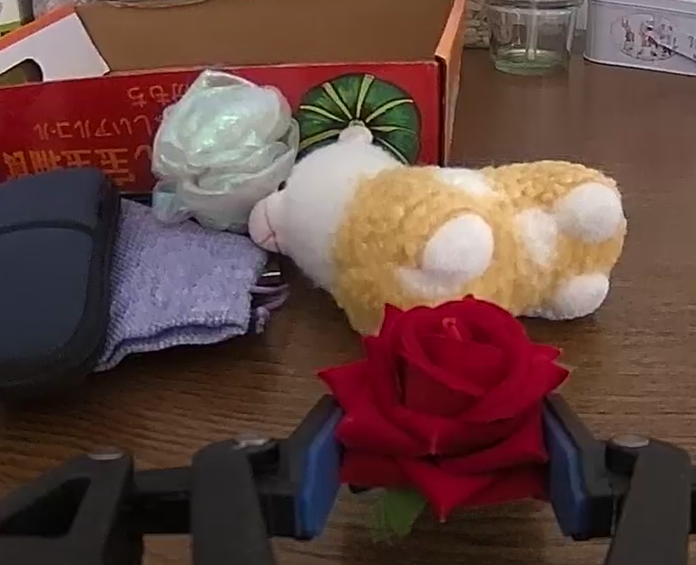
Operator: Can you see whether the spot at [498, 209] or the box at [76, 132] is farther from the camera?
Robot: the box at [76, 132]
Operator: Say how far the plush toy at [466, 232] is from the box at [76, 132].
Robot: approximately 8.7 in
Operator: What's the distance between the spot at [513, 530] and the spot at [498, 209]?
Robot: approximately 3.7 in
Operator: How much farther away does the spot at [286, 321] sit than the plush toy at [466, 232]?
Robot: approximately 2.3 in
